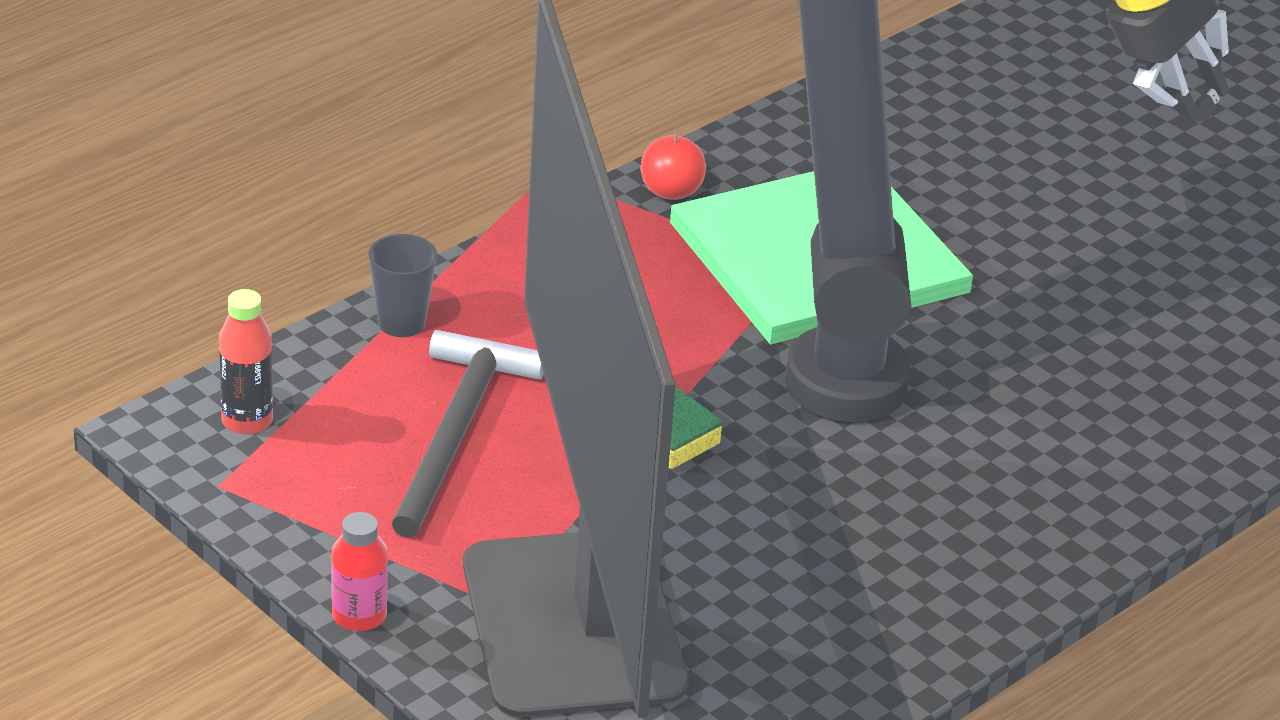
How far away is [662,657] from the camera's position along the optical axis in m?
2.75

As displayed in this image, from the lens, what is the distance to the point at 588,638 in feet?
9.06

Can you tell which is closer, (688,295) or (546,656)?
(546,656)

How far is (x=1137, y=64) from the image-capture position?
2815 millimetres

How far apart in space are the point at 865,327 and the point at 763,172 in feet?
1.40

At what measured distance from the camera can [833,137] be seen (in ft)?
9.38

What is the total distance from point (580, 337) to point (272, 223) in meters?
1.75

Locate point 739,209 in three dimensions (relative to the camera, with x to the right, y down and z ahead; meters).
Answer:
(0.102, -0.154, 3.256)

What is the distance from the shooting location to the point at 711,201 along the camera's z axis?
10.710 feet

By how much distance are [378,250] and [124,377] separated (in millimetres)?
1031

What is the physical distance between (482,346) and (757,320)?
0.919 ft

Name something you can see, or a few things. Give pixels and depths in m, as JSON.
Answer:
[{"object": "monitor", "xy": [602, 436], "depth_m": 2.548}, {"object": "bottle", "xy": [359, 574], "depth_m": 2.725}]

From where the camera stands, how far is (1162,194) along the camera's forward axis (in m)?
3.36

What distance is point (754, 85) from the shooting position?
4.63m

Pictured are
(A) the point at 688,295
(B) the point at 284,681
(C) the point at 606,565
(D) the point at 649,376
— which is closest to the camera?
(D) the point at 649,376

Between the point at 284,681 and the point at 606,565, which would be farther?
the point at 284,681

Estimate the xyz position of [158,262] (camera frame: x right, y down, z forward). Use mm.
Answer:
(-637, -129, 4213)

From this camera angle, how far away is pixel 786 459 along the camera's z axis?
2.98 metres
